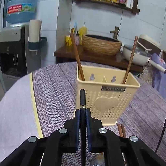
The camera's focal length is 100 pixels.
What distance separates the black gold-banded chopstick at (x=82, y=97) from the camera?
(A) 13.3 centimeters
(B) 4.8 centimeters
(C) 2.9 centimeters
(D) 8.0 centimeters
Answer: A
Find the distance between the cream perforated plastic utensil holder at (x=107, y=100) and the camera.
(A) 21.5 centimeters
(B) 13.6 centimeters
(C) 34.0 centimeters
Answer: A
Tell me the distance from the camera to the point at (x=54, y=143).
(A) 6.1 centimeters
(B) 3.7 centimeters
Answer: A
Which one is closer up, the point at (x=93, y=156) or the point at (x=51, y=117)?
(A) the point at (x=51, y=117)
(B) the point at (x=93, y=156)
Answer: B
